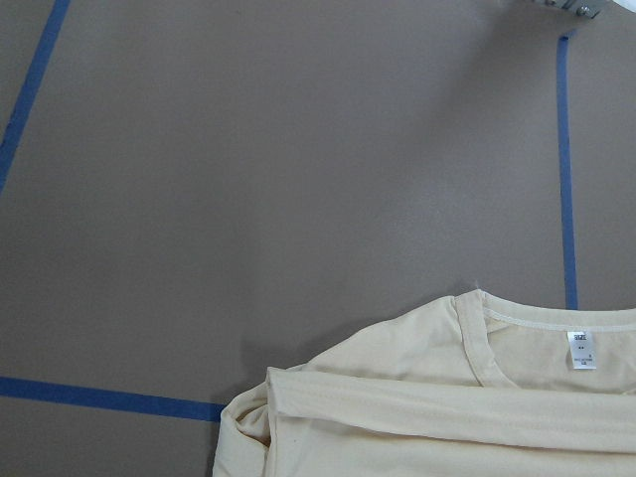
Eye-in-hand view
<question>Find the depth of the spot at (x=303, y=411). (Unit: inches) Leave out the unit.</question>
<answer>10.9</answer>
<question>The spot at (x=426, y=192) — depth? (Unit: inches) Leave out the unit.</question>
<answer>13.3</answer>
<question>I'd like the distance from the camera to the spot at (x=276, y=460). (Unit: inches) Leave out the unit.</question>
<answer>10.6</answer>
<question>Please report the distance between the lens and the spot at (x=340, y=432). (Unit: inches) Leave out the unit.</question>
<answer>11.0</answer>
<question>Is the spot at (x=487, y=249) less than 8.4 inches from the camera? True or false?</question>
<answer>False.</answer>
